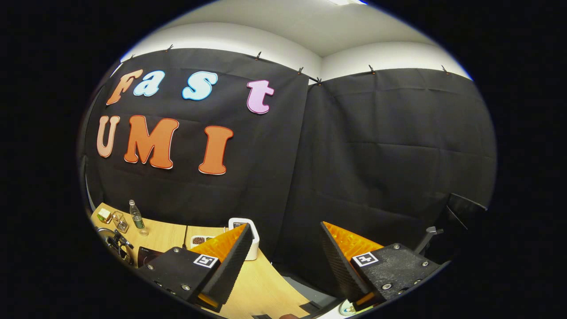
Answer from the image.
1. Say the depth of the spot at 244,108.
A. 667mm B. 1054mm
A
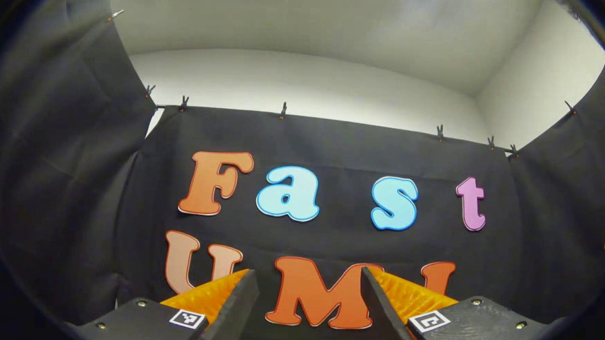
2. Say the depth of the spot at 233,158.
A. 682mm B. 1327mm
A
